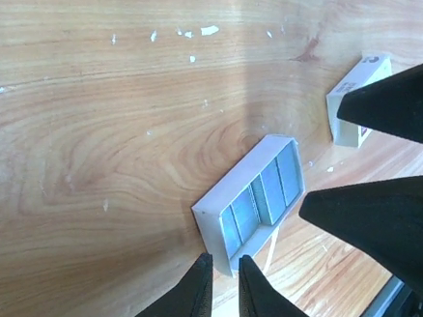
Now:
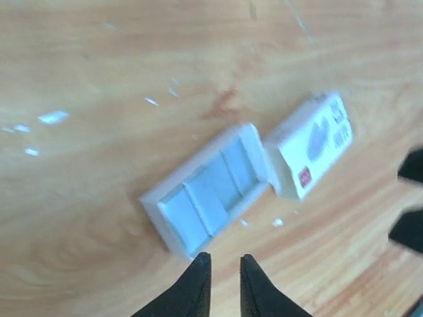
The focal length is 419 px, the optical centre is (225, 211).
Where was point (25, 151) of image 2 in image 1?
[188, 56]
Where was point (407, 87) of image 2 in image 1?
hidden
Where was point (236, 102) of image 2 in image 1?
[318, 51]
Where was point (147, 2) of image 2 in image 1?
out of view
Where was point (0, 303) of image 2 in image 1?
[157, 198]
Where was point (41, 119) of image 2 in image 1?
[201, 30]
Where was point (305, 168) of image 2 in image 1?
hidden
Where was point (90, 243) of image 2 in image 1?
[219, 155]
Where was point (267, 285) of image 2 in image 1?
on the gripper
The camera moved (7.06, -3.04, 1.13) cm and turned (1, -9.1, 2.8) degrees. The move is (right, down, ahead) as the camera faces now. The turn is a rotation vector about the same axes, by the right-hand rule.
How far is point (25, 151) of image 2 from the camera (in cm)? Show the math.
In image 1: (188, 56)
Lens distortion: small
Corrected for the turn = (188, 56) rotated by (-1, 9.1, -2.8) degrees = (247, 65)
Parallax in x = 247 − 25 = 222 px
Pixels from centre = 247 − 225 = 22 px
Depth = (focal length × move right − pixels from centre × move ahead) / parallax = (419 × 7.06 − 22 × 1.13) / 222 = (2958.14 − 24.86) / 222 = 2933.28 / 222 = 13.2 cm
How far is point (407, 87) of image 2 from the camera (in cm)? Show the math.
In image 1: hidden, so can't triangulate
Depth by eye ≈ 30.5 cm
